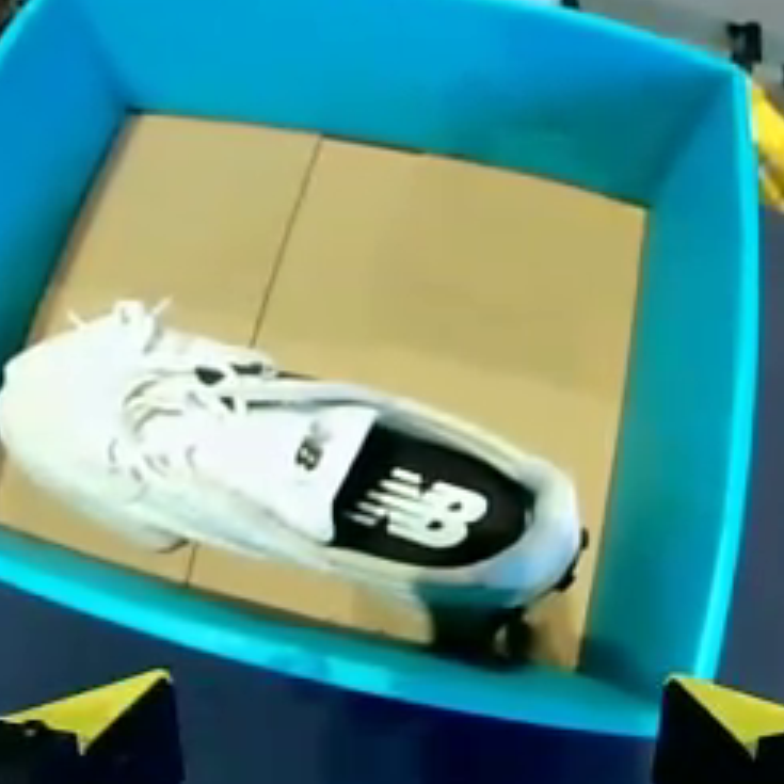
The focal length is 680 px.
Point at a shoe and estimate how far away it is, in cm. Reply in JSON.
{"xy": [171, 436], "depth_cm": 25.9}
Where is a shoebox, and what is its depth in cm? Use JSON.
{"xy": [497, 190], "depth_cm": 39.2}
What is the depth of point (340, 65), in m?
0.33
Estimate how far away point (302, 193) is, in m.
0.39
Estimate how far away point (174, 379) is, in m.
0.27
